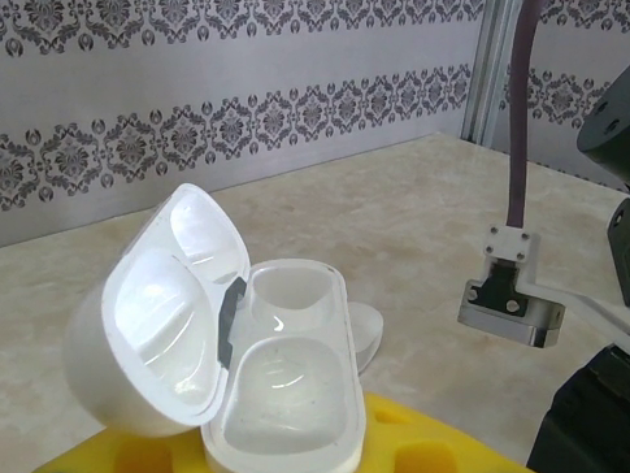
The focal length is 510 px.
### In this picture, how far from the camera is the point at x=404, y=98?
747 millimetres.

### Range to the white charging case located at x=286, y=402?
70 millimetres.

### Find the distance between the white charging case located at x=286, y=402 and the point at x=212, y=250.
33 millimetres.

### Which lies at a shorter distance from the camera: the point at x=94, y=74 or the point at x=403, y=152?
The point at x=94, y=74.

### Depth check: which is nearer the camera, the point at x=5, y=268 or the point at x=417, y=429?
The point at x=417, y=429.

